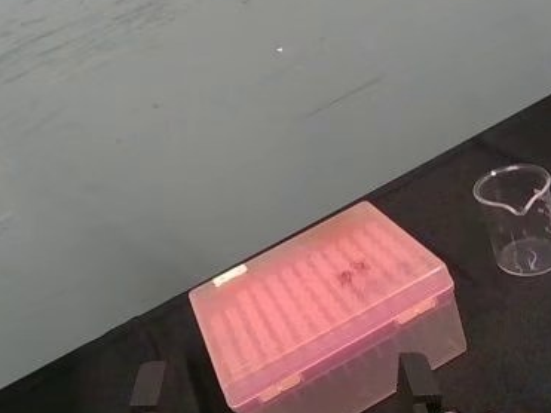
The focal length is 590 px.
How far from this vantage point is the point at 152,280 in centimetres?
67.8

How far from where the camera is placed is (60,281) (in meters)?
0.645

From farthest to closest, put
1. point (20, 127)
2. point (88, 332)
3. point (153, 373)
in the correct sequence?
point (88, 332) → point (20, 127) → point (153, 373)

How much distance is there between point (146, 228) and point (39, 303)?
14.1 cm

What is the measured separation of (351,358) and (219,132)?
0.407 metres

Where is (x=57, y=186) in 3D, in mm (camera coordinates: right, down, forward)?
(-226, -21, 606)

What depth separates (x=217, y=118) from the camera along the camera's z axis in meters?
0.634

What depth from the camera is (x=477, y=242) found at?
14.25 inches

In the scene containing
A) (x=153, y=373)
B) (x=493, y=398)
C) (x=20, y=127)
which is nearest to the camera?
(x=153, y=373)

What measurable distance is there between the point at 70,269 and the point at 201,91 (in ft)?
0.788

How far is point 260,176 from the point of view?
0.676 m

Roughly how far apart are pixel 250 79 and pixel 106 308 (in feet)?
0.995

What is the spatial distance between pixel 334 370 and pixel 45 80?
431mm

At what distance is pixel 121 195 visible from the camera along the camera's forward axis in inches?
24.85

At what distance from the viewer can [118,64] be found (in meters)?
0.580

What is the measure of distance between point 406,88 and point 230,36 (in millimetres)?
224

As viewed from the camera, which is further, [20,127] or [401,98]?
[401,98]

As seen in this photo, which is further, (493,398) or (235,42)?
(235,42)

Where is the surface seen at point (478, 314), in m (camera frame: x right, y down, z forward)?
(0.106, 0.056, 0.315)

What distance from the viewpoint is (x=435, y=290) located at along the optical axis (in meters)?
0.276

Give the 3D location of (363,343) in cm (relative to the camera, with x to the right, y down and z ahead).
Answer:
(4.0, 6.2, 27.5)

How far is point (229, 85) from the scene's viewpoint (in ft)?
2.051

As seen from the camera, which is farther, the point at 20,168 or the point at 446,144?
the point at 446,144
